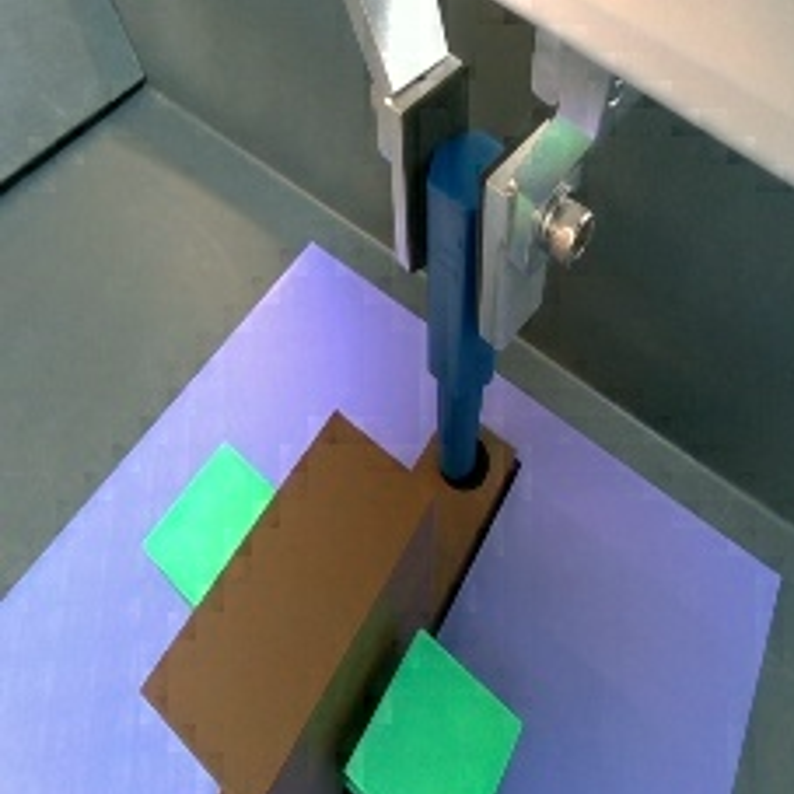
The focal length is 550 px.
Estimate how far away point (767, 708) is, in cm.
23.3
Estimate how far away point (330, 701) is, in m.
0.112
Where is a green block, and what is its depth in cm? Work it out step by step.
Pixel: (435, 757)
Endpoints: (376, 717), (500, 783)
Size in pixels = sqrt((500 - 376)^2 + (783 - 717)^2) = 140 px
Real size ≈ 3.0 cm
Distance = focal length * real size / size in pixels = 550 * 3.0 / 140 = 11.8 cm
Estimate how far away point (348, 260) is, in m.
0.339
